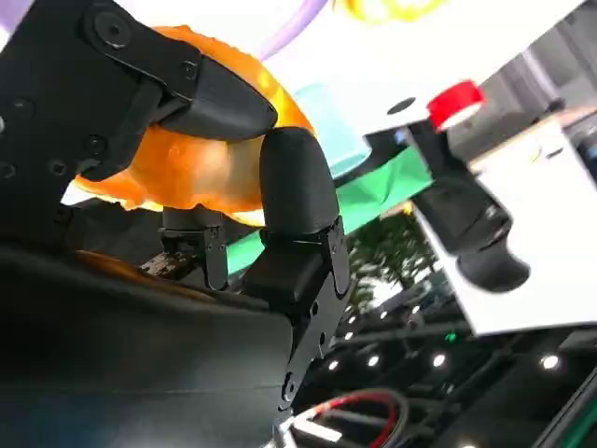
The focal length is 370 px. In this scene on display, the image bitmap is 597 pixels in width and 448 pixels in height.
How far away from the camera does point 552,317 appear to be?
2.346m

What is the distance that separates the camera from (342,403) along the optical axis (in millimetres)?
4949

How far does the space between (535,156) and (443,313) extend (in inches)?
129.34

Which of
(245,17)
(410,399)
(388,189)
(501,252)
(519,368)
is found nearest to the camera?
(245,17)

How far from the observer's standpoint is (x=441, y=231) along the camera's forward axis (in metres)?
1.390

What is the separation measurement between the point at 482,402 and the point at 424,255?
1590mm

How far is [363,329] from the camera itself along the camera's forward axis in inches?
203.83

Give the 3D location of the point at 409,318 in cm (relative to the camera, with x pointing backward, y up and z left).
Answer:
(-492.7, -123.6, -148.5)

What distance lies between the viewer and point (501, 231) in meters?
1.323

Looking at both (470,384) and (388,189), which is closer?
(388,189)

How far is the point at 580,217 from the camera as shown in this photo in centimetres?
205.0

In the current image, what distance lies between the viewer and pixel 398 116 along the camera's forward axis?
67.1cm

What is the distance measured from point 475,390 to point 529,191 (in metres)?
2.783

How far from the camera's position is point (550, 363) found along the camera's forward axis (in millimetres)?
3378

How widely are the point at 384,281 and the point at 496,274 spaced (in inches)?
127.39

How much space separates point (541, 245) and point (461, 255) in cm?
118.9

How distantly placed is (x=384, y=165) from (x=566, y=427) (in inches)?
112.47

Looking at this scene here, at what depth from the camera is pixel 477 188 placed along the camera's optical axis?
1378 millimetres

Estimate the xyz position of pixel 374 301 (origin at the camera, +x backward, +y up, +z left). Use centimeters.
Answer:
(-477.1, -96.2, -98.4)

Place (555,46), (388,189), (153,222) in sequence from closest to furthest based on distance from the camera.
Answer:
(153,222) → (388,189) → (555,46)

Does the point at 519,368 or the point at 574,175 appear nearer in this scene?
the point at 574,175

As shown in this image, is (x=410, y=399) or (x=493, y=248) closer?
(x=493, y=248)

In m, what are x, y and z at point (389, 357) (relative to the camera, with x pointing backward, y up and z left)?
(-4.952, -1.764, -1.228)
